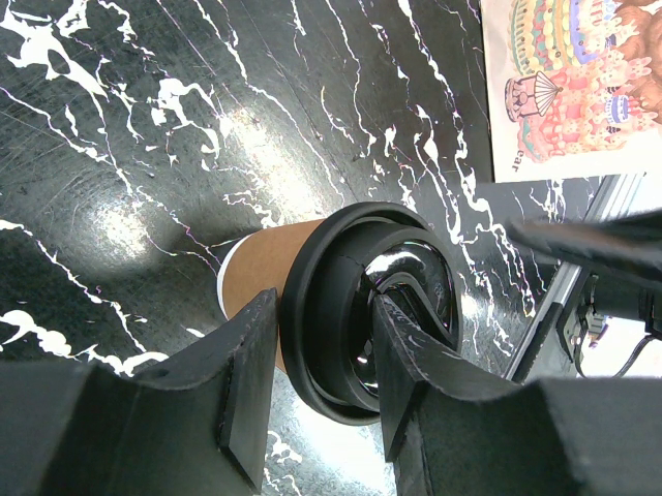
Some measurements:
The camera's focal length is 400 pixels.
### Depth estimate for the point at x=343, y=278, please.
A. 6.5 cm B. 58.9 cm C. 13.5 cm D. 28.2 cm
C

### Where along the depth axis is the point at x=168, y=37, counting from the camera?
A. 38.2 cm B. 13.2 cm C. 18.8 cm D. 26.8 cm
C

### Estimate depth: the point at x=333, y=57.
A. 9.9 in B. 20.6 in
A

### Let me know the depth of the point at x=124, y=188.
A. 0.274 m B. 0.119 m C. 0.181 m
C

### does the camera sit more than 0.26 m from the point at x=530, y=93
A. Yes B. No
A

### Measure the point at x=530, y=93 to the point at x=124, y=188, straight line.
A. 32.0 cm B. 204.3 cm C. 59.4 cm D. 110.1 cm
A

